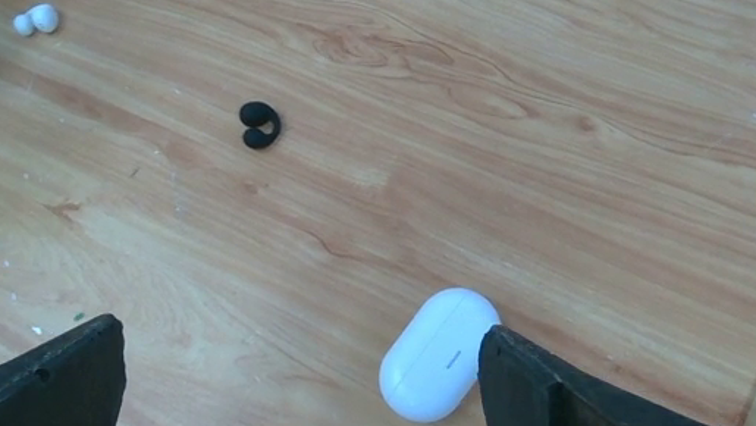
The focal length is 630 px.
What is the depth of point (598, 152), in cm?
32.6
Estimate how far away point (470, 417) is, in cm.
29.7
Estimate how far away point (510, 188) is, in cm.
32.8
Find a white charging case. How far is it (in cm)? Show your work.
Pixel: (429, 367)
Edges: (396, 413), (483, 296)
Size in pixels = sqrt((483 - 396)^2 + (413 - 296)^2) = 146 px
Physical size: about 6.7 cm
Depth = focal length * physical size / size in pixels = 630 * 6.7 / 146 = 28.9 cm
